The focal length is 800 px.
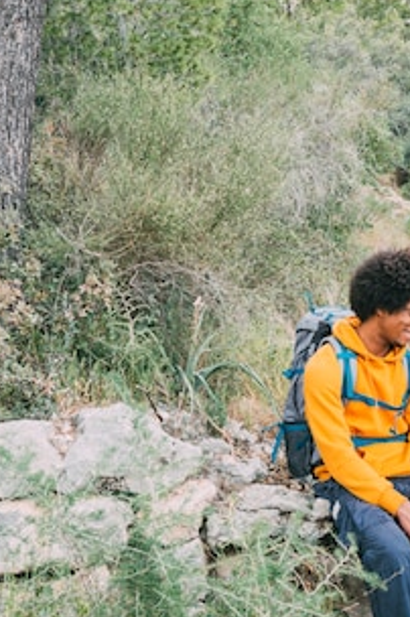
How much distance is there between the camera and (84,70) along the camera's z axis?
5.85 m

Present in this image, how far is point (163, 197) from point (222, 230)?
0.45 meters

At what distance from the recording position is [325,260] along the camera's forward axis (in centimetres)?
585

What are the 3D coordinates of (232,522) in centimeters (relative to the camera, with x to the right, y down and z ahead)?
(10, 74, 284)

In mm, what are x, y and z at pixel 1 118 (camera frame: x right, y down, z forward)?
(-1026, -963, 4102)

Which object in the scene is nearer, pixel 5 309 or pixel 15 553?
pixel 15 553

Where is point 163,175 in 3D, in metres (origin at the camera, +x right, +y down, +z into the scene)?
(-0.25, -0.80, 4.80)

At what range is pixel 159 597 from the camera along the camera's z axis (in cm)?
244

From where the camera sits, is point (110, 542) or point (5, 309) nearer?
point (110, 542)

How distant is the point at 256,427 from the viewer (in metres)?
3.96

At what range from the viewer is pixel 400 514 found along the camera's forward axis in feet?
9.43

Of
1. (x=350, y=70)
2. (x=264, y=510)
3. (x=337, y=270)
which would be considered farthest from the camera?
(x=350, y=70)

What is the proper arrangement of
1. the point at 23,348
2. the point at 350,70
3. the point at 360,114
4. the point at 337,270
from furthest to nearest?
the point at 350,70, the point at 360,114, the point at 337,270, the point at 23,348

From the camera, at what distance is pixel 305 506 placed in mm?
3173

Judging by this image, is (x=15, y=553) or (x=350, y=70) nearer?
(x=15, y=553)

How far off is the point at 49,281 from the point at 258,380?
118 centimetres

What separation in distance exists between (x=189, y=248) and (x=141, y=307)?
0.54m

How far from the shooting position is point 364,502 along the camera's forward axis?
292 cm

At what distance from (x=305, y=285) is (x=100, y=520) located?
2.97m

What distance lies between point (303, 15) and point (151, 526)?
1205 cm

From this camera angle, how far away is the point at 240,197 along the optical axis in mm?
4900

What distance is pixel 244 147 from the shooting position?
5308 millimetres

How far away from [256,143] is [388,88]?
218 inches
